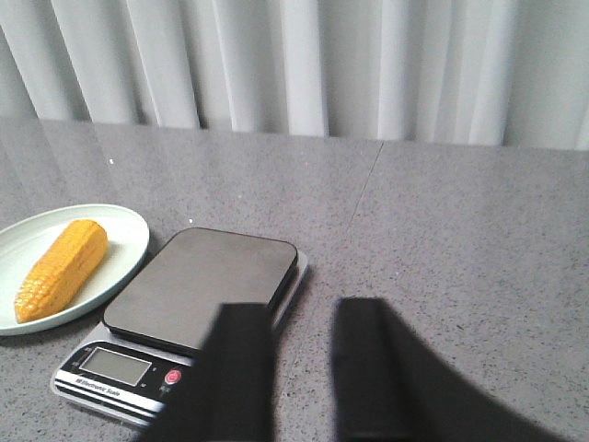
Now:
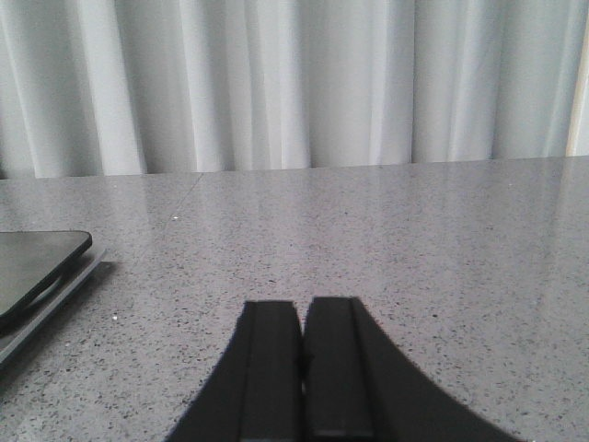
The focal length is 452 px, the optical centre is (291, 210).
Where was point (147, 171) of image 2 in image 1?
[329, 131]
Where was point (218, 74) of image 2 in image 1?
[414, 38]
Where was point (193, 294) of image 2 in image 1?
hidden
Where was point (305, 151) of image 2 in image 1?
[499, 127]
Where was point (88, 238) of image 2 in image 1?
[295, 253]
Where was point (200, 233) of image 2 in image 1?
[385, 239]
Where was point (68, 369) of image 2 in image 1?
[288, 393]
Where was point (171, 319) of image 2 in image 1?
hidden
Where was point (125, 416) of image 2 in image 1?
out of view
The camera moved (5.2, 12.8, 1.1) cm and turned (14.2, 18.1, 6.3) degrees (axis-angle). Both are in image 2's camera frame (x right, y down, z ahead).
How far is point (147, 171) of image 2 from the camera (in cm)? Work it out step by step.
Match in image 1: (329, 131)
Lens distortion: small
Without the rotation = (329, 131) rotated by (-14.2, -18.1, -6.3) degrees = (181, 248)
Disparity in y = 248 - 171 = 77 px
Pixels from centre = 248 - 210 = 38 px
Depth = (focal length · move down - pixels from centre · move ahead) / disparity = (452 · 12.8 - 38 · 1.1) / 77 = (5785.6 - 41.8) / 77 = 5743.8 / 77 = 74.6 cm
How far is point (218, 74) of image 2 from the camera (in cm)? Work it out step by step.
Match in image 1: (414, 38)
Lens distortion: small
Without the rotation = (414, 38) rotated by (-14.2, -18.1, -6.3) degrees = (253, 157)
Disparity in y = 157 - 74 = 83 px
Pixels from centre = 157 - 210 = -53 px
Depth = (focal length · move down - pixels from centre · move ahead) / disparity = (452 · 12.8 - (-53) · 1.1) / 83 = (5785.6 - (-58.3)) / 83 = 5843.9 / 83 = 70.4 cm
